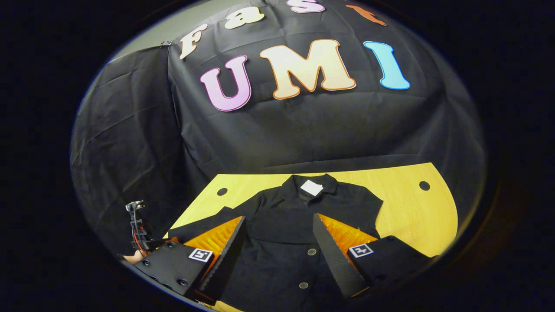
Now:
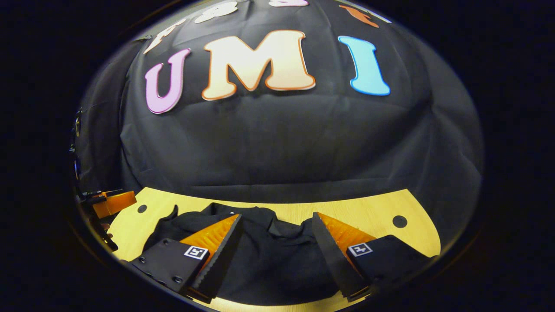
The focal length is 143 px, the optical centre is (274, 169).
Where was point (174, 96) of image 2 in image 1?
[244, 96]
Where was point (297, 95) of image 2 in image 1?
[344, 93]
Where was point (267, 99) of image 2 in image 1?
[323, 97]
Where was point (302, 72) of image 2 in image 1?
[345, 75]
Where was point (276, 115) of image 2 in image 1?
[332, 108]
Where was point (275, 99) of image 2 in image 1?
[329, 97]
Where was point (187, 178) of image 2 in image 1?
[260, 161]
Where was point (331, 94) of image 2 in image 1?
[368, 91]
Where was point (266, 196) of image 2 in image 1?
[327, 168]
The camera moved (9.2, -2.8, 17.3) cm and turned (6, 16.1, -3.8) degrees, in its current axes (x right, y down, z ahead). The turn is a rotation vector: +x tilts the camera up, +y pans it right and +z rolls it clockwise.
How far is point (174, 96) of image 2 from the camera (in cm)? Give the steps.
Same point in image 1: (244, 96)
Lens distortion: too large to triangulate
Estimated depth ≈ 35.8 cm
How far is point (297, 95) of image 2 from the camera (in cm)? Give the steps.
Same point in image 1: (344, 93)
Lens distortion: too large to triangulate
Estimated depth ≈ 36.2 cm
